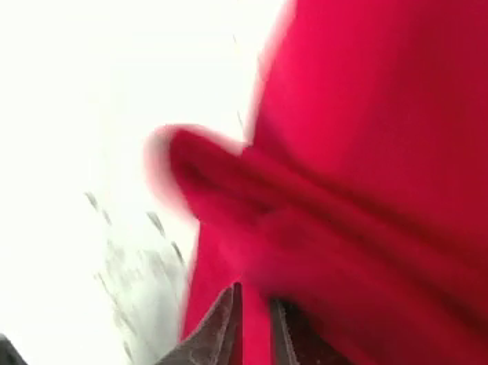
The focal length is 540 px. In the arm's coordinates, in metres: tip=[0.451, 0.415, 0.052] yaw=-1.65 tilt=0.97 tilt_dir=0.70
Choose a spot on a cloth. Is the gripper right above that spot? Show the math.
Cloth: at (468, 179)
Going straight down, the gripper lands at: (255, 301)
Error right in the picture ≈ 0.051 m
Error up in the picture ≈ 0.038 m
Picture right, in the arm's axes = (cos(yaw), sin(yaw)) = (cos(-1.65), sin(-1.65)) = (-0.079, -0.997)
Picture up, in the arm's axes = (-sin(yaw), cos(yaw)) = (0.997, -0.079)
Move = error right × picture right + error up × picture up = 0.051 × (-0.079, -0.997) + 0.038 × (0.997, -0.079) = (0.034, -0.054) m
New position = tip + move = (0.451, 0.415) + (0.034, -0.054) = (0.485, 0.361) m
Distance to move = √(0.034² + (-0.054)²) = 0.064 m
Lined up (within 0.02 m)? 0.064 ≥ 0.02, so no
